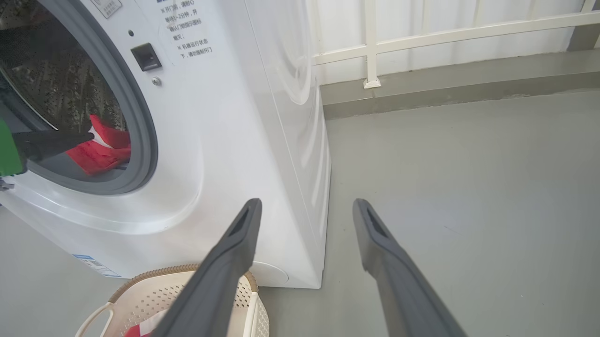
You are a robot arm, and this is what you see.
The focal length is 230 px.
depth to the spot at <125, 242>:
16.6 in
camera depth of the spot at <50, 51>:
17.1 in
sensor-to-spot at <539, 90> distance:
29.6 in
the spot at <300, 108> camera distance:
14.1 in
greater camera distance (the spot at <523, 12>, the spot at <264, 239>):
The spot at <523, 12>
